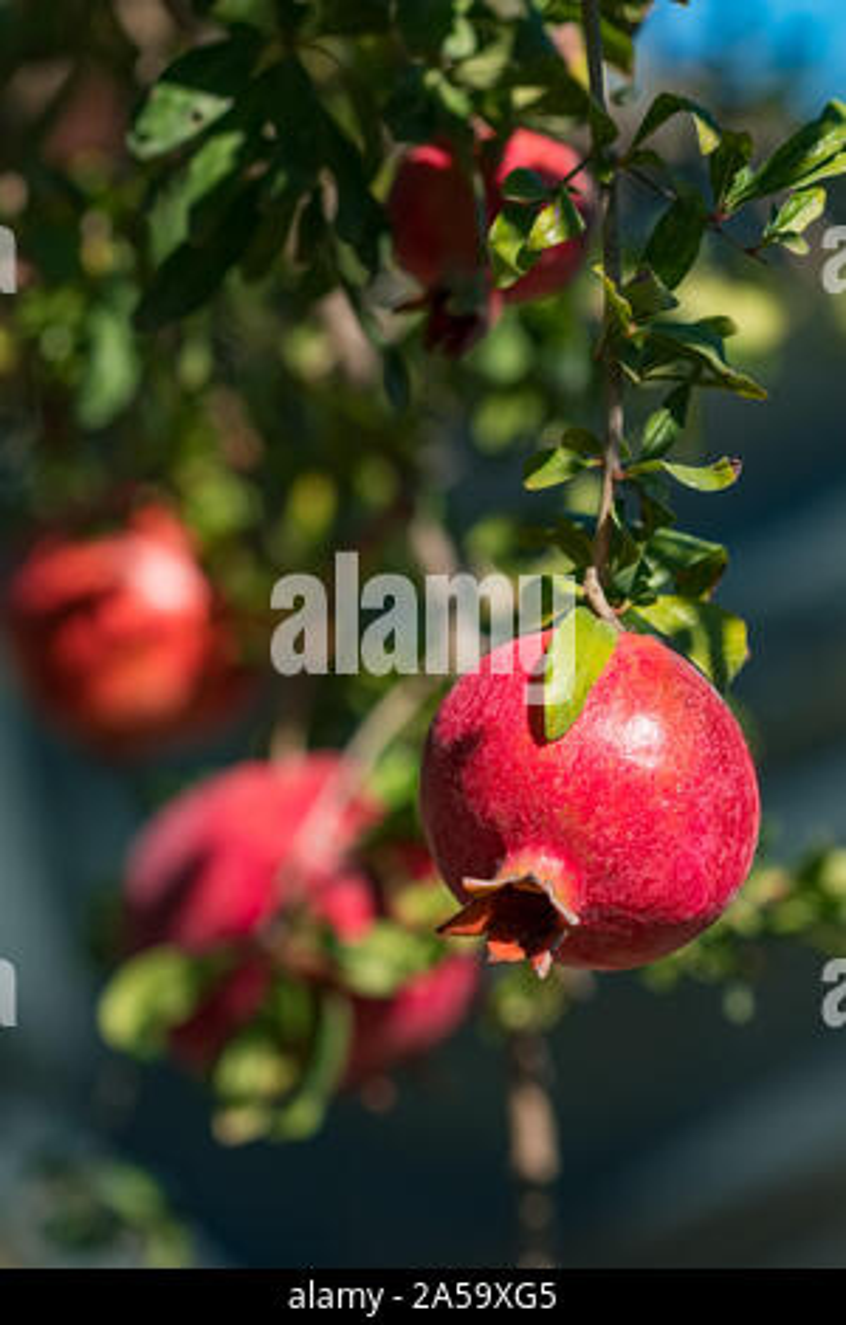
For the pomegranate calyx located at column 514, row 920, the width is 26mm.
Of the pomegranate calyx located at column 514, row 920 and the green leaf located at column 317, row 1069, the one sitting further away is the green leaf.
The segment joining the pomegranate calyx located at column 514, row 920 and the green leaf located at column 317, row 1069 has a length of 365mm.
